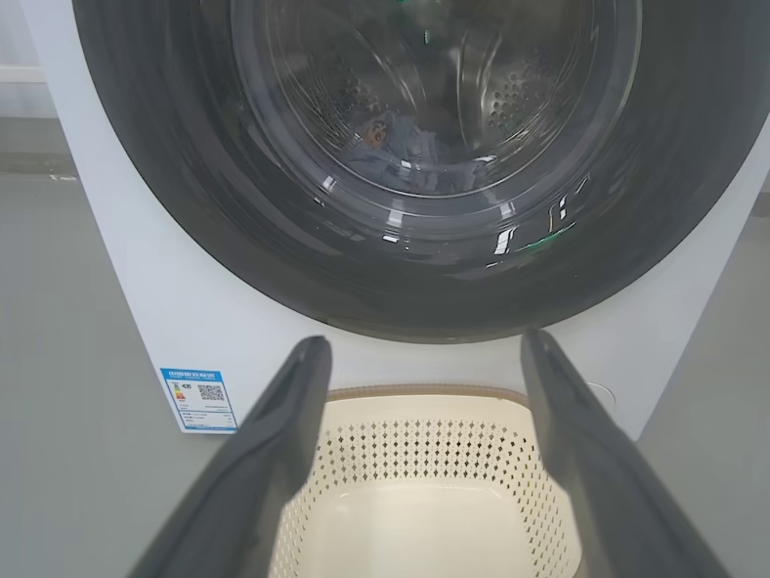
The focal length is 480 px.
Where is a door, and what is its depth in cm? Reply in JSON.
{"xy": [156, 164], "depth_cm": 34.6}
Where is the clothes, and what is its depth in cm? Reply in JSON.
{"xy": [410, 158], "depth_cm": 42.4}
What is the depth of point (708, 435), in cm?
62.7
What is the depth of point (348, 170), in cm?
41.4
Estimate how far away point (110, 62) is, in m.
0.301
